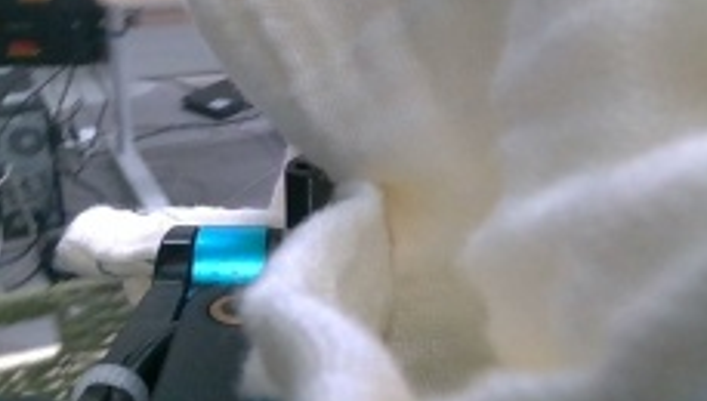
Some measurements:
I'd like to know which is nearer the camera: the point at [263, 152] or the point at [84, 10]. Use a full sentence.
When the point at [263, 152] and the point at [84, 10] are compared by distance to the camera, the closer is the point at [263, 152].
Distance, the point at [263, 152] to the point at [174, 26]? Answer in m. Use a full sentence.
Measured point to point, the point at [263, 152] and the point at [174, 26] are 0.51 m apart.
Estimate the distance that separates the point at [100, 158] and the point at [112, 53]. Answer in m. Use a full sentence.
Measured in 3D, the distance from the point at [100, 158] to the point at [112, 53] is 0.39 m.
